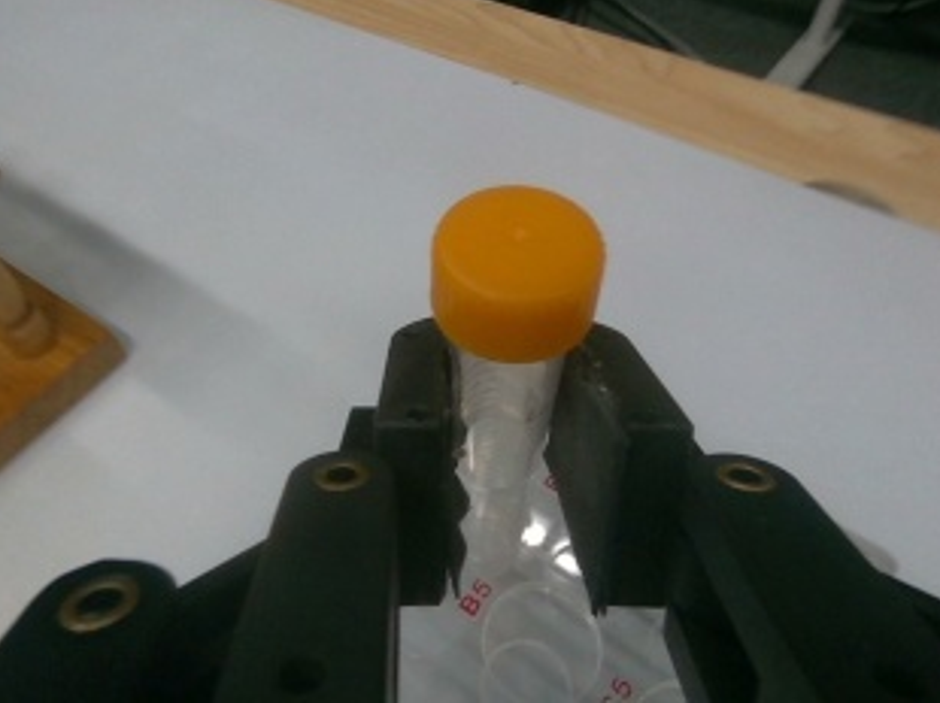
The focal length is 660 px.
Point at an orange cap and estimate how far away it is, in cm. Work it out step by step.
Pixel: (517, 249)
Edge pixels: (510, 362), (523, 187)
Apparent size = √((523 − 510)² + (362 − 187)²) = 175 px
True size ≈ 1.8 cm
Depth = focal length × true size ÷ apparent size = 660 × 1.8 ÷ 175 = 6.8 cm
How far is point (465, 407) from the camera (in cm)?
8.6
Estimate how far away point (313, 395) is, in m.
0.210
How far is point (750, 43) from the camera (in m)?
1.460
